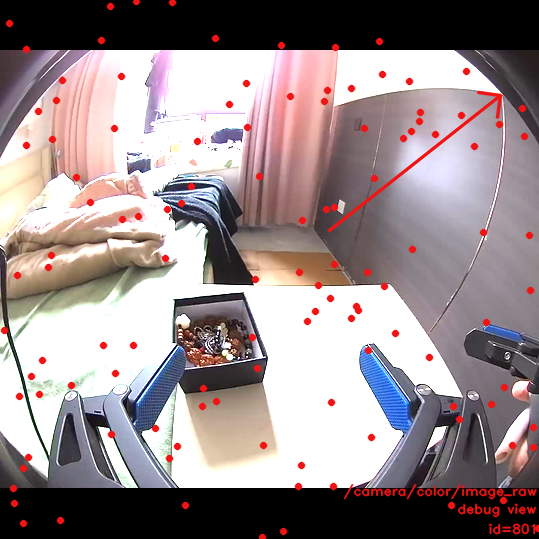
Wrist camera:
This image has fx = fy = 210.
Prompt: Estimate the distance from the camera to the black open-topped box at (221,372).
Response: 20.1 cm.

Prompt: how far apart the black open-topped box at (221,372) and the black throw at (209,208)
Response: 64.9 cm.

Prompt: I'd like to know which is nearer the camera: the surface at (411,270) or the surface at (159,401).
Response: The surface at (159,401).

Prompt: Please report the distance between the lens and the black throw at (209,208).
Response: 70.5 cm.

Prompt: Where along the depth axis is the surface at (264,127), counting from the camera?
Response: 116.7 cm.

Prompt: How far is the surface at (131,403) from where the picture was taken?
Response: 5.5 cm.

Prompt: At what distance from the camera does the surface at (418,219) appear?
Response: 66.3 cm.

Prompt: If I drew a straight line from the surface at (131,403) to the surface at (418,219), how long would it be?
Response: 94.7 cm.

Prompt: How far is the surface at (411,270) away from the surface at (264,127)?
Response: 130.5 cm.

